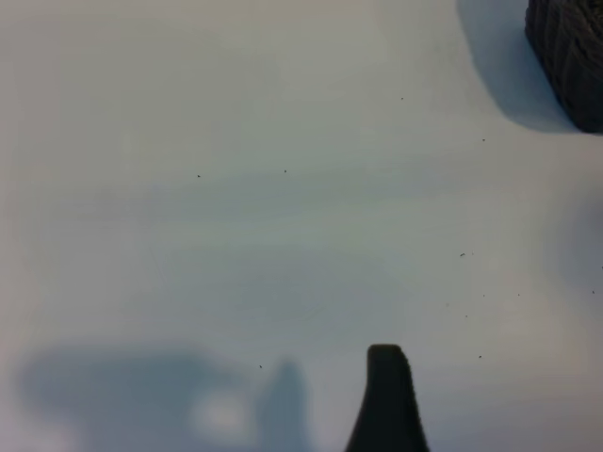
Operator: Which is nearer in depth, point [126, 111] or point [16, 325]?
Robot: Point [16, 325]
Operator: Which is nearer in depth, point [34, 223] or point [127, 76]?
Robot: Point [34, 223]
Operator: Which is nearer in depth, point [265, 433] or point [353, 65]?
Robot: Point [265, 433]
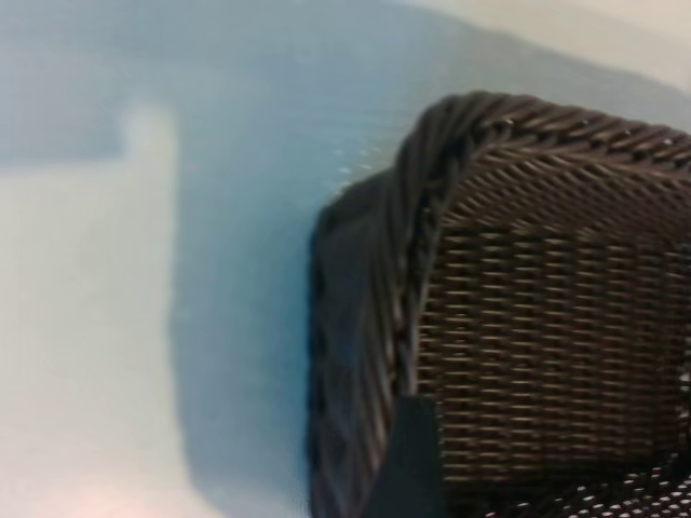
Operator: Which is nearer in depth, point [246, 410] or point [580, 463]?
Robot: Point [246, 410]
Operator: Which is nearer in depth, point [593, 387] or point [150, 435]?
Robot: Point [150, 435]
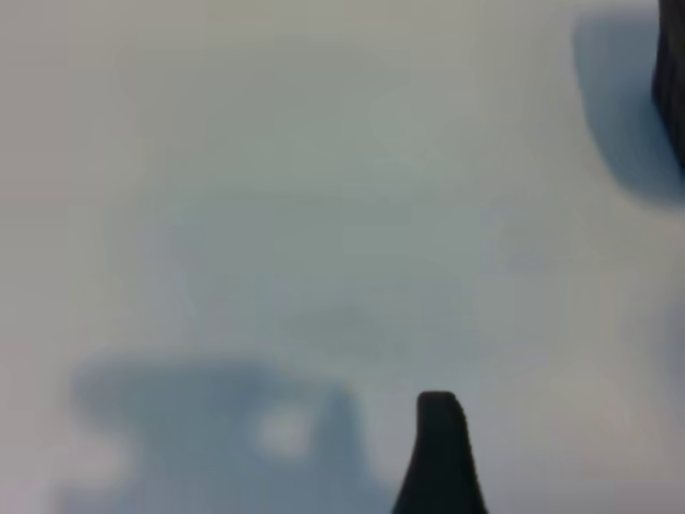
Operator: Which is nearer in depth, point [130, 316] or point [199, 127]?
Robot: Point [130, 316]
